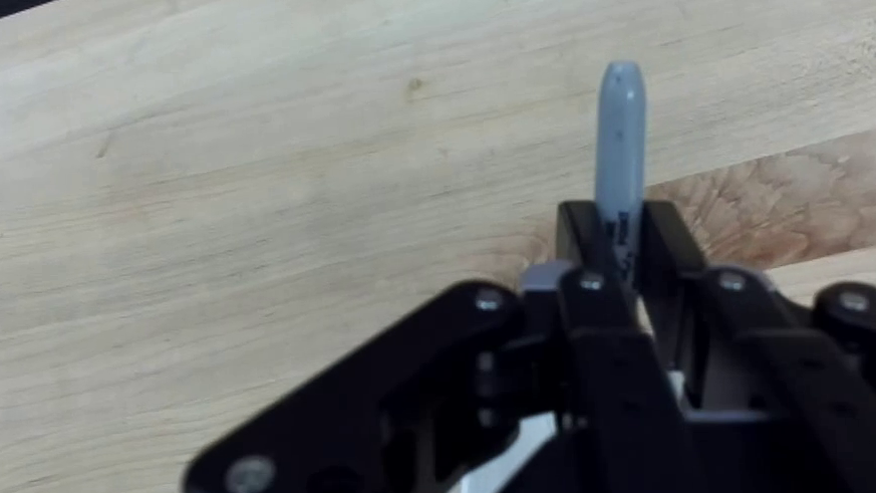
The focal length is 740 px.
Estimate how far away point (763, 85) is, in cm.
28.8
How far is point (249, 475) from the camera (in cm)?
8.4
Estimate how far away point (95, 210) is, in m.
0.334
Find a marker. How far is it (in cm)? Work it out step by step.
Pixel: (619, 140)
Edges: (595, 173), (644, 174)
Apparent size = sqrt((644 - 595)^2 + (174 - 173)^2) = 49 px
True size: about 1.1 cm
Depth = focal length * true size / apparent size = 740 * 1.1 / 49 = 16.6 cm
